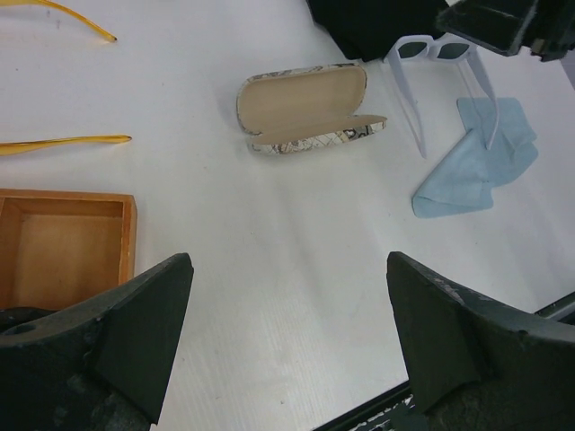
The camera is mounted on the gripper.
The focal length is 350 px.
**Question:** Tell me the distance from the viewpoint to the light blue cloth at pixel (472, 162). Tell me briefly.
**Answer:** 477 mm, roughly.

**Question:** How far into the scene is the white sunglasses at pixel (437, 50), counting from the camera? Answer in a sentence.
**Answer:** The camera is 484 mm from the white sunglasses at pixel (437, 50).

**Question:** Work out how far the point at (340, 311) is from the camera's viewpoint. Answer in a sentence.
**Answer:** It's roughly 357 mm from the lens.

